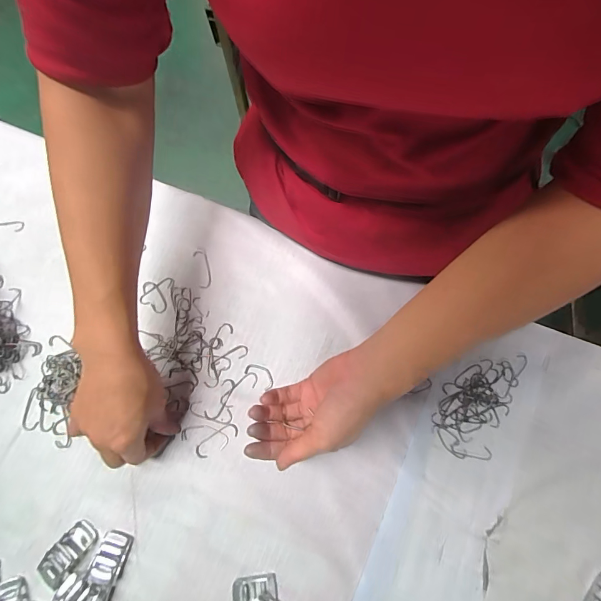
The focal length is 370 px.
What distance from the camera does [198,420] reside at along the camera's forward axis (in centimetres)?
38.1

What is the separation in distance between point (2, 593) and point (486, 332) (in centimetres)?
47.4

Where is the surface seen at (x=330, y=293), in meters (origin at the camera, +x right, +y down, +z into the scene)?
(0.033, -0.008, 0.411)

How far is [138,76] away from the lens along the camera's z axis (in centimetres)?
27.7

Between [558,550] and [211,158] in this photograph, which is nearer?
[558,550]

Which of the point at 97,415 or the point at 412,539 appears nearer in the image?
the point at 97,415

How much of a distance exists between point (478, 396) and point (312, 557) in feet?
0.722

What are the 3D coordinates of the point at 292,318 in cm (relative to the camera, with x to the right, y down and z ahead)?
(-0.9, 1.9, 40.6)

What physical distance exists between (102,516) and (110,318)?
20.8cm

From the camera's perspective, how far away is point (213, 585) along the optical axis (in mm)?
343

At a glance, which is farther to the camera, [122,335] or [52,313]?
[52,313]

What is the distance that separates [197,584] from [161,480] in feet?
0.316

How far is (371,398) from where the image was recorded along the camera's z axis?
10.90 inches

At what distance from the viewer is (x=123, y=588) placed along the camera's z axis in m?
0.345

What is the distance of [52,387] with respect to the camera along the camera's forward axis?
1.292 ft

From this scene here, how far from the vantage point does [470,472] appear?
357 mm

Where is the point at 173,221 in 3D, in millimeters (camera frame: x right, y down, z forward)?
(-149, -93, 444)

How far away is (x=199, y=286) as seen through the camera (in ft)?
1.385

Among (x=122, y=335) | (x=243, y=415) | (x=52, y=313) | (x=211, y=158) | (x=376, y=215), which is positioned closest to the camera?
(x=122, y=335)

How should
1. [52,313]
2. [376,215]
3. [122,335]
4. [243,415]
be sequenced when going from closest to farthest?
1. [122,335]
2. [376,215]
3. [243,415]
4. [52,313]

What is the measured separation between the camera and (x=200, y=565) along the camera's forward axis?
13.67 inches

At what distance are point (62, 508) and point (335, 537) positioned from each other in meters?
0.263

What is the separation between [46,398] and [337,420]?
30.9 centimetres
